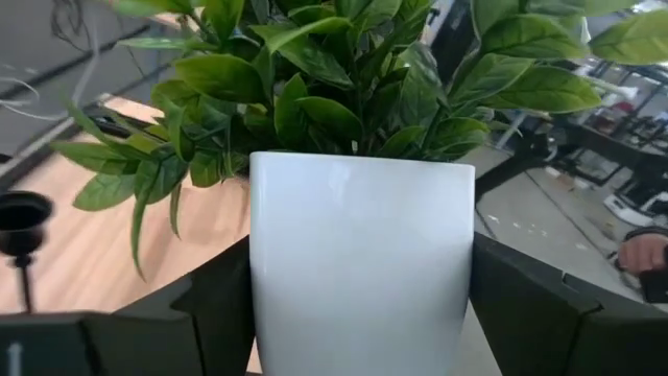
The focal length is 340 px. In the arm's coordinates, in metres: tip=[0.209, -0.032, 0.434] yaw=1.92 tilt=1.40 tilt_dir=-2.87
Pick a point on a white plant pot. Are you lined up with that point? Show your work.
White plant pot: pixel (360, 260)
Spot straight below the gripper: (367, 250)
Offset right in the picture ≈ -0.011 m
Offset up in the picture ≈ -0.024 m
Picture right, in the arm's axes = (cos(yaw), sin(yaw)) = (cos(1.92), sin(1.92)) = (-0.342, 0.940)
Picture up, in the arm's axes = (-sin(yaw), cos(yaw)) = (-0.940, -0.342)
Move = offset right × picture right + offset up × picture up = -0.011 × (-0.342, 0.940) + (-0.024) × (-0.940, -0.342) = (0.026, -0.002) m
Goal = tip + move = (0.209, -0.032) + (0.026, -0.002) = (0.235, -0.034) m
Distance to move = √(0.026² + (-0.002)²) = 0.026 m
Lined up (within 0.02 m)? 0.026 ≥ 0.02, so no
